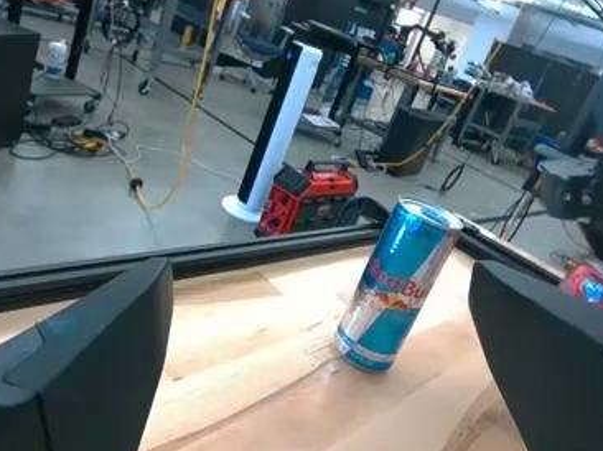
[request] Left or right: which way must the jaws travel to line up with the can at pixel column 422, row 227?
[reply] Right.
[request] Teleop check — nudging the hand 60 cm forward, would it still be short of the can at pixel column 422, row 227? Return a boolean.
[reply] False
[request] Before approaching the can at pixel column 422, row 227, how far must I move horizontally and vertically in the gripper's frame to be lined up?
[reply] 9.4 cm right; 9.9 cm down.
